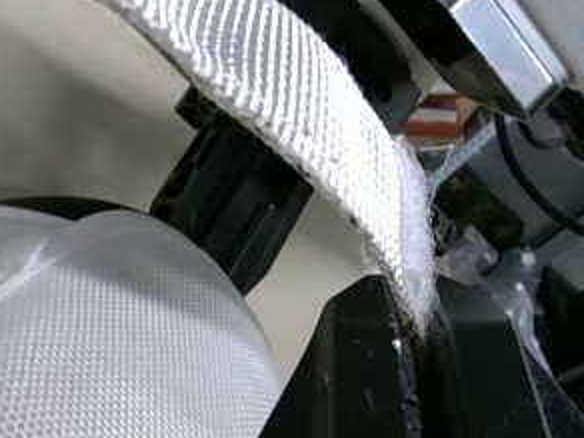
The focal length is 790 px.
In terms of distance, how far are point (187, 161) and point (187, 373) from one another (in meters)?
0.098

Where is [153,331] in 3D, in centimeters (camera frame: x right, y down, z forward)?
(-2.2, 1.8, 12.7)

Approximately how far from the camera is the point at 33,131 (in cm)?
25.2

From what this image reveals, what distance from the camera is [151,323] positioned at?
0.129 meters

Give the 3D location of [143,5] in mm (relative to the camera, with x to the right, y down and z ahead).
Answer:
(-12, -18, 66)

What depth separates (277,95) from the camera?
2.83 inches

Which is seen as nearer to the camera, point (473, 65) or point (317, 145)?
point (317, 145)

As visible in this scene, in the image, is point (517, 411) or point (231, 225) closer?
point (517, 411)

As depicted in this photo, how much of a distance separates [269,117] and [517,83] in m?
0.103

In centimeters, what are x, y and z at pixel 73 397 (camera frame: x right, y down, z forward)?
(-2.9, 2.3, 10.4)

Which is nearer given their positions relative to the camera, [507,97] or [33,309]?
[33,309]

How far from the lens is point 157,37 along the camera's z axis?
0.222ft

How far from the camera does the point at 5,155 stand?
23.6cm

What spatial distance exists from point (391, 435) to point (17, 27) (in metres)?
0.256

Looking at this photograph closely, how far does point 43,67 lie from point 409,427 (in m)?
0.243

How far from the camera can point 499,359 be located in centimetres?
6.9

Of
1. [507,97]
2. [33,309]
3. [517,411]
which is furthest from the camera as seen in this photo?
[507,97]

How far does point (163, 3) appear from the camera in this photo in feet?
0.223

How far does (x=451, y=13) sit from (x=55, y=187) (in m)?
0.140

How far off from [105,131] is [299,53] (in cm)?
21.2

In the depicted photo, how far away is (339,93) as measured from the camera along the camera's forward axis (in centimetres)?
7.8

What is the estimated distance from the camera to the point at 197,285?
6.08 inches

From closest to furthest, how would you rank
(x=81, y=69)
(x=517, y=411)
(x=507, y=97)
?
1. (x=517, y=411)
2. (x=507, y=97)
3. (x=81, y=69)
